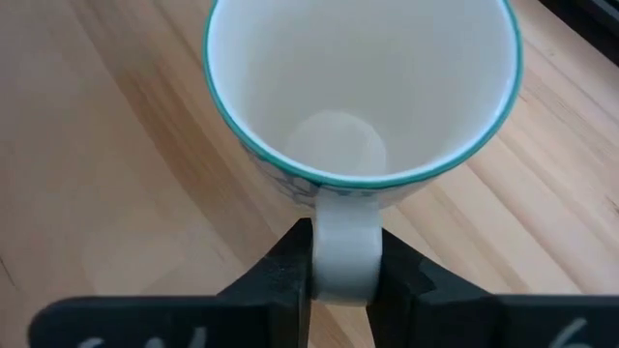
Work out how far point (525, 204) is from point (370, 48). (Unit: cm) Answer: About 14.6 cm, straight-line.
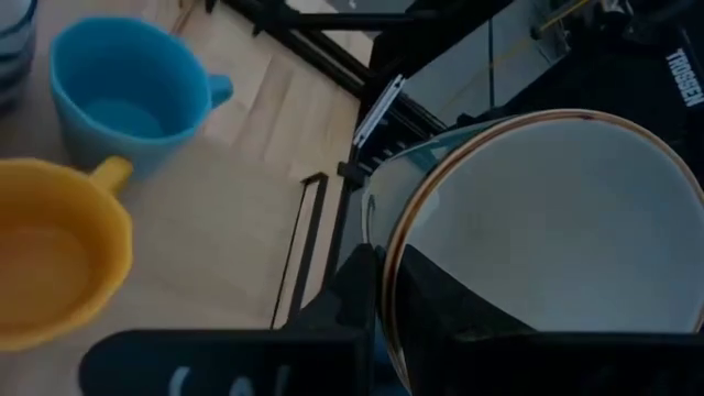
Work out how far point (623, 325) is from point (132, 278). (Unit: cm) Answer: About 31.6 cm, straight-line.
